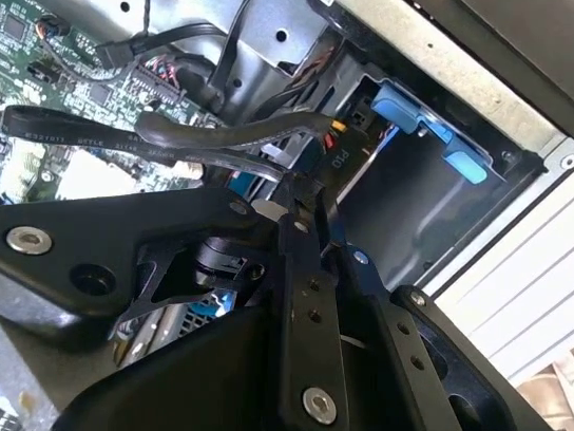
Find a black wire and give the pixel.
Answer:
(219, 138)

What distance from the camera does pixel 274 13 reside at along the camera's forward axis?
0.179 metres

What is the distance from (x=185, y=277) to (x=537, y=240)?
0.335m

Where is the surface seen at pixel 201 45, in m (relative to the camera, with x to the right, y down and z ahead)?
(-0.054, -0.107, 0.265)

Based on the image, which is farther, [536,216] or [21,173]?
[536,216]

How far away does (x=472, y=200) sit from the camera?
17.0 cm

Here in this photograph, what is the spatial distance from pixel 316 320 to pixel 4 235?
0.057 m

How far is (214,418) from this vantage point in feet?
0.204

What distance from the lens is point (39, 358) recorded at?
6.3 centimetres

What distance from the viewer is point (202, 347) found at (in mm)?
73

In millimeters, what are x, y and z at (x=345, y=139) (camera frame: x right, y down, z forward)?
(21, -26, 146)

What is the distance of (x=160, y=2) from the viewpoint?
25.9cm

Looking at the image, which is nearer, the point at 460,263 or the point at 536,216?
the point at 460,263

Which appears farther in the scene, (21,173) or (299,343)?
(21,173)

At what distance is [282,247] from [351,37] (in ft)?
0.280

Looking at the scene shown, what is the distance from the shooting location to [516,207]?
14.4 centimetres

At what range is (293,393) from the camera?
2.51 inches

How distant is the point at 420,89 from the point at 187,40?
0.175 m
